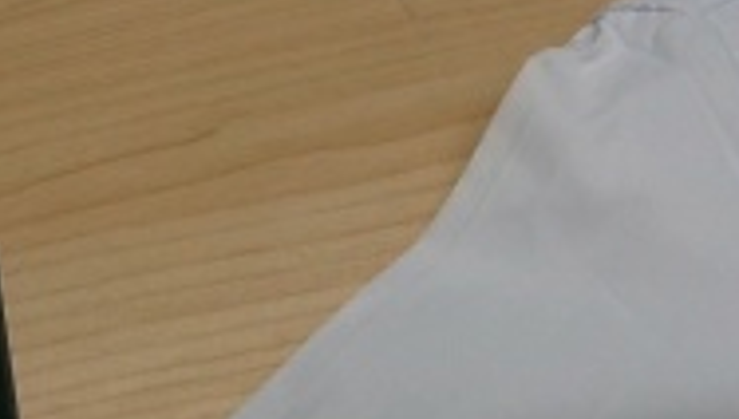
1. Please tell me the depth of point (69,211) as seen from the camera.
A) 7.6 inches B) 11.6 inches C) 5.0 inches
A
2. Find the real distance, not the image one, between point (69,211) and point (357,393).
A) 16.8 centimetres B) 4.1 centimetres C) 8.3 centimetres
C
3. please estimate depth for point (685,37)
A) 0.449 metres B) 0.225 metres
B
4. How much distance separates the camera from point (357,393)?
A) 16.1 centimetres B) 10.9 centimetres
A
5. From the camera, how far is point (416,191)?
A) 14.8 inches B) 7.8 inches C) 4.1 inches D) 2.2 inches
B
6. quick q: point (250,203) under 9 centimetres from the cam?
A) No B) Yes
A
